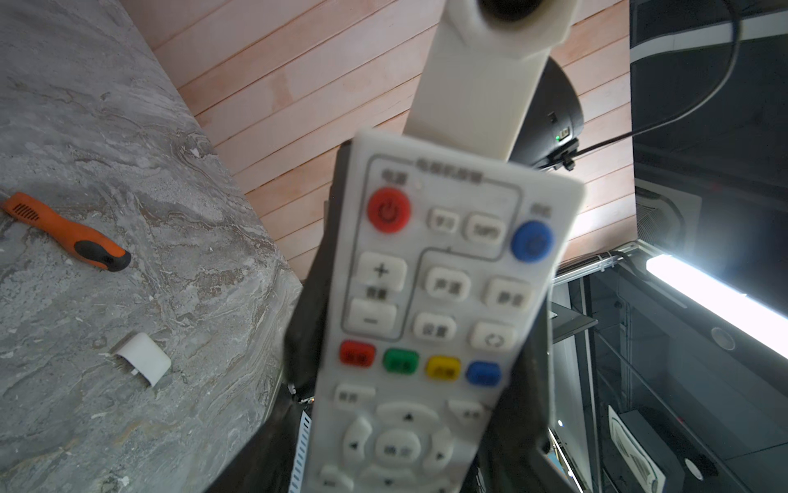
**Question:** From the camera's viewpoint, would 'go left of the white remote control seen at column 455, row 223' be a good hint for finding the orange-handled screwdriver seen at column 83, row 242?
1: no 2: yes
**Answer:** 2

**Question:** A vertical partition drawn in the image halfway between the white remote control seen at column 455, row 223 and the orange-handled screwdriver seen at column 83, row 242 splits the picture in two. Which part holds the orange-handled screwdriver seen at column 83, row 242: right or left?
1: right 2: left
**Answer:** 2

